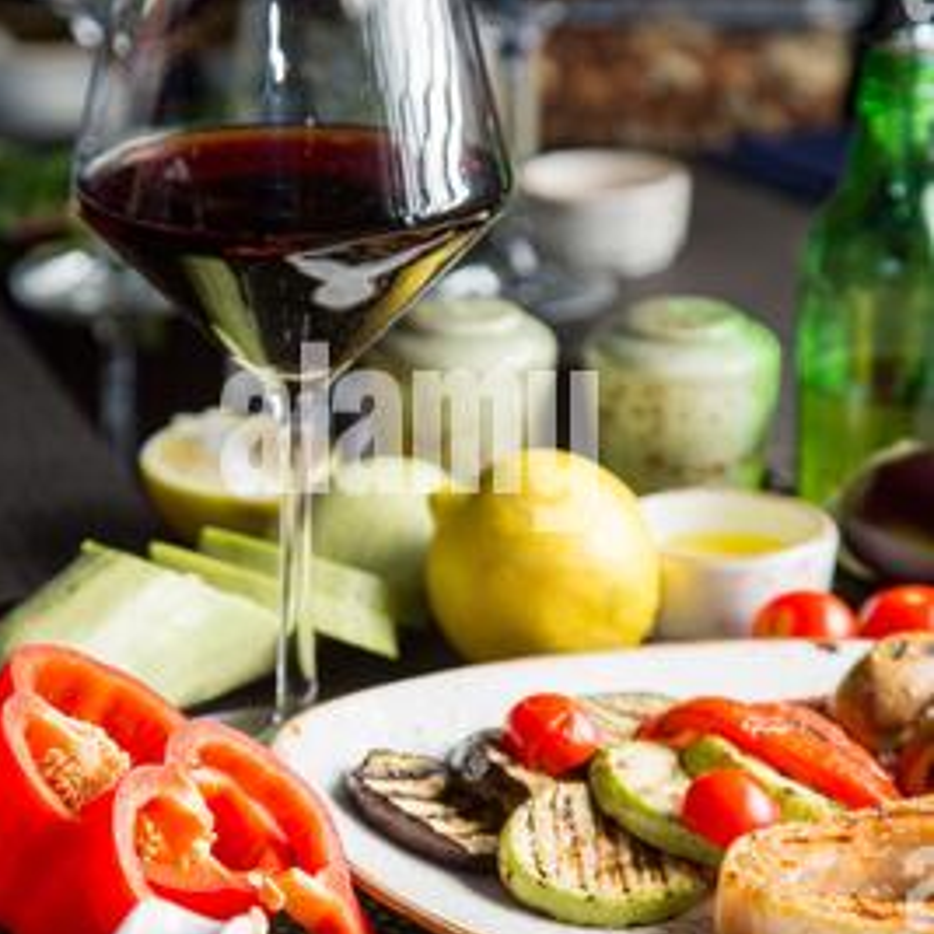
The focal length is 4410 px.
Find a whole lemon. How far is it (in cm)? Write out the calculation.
Pixel: (543, 561)
Edge pixels: (428, 568), (655, 554)
Span in pixels = √((655 − 428)² + (568 − 554)²) = 227 px
True span ≈ 6.4 cm
Distance from the camera = focal length × true span ÷ span in pixels = 4410 × 6.4 ÷ 227 = 124.3 cm
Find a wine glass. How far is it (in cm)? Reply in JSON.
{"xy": [292, 145], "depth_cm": 113.8}
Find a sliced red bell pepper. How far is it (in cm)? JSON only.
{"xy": [36, 771], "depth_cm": 105.5}
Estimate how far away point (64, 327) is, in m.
1.591
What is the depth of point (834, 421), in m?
1.384
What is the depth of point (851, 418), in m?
1.379
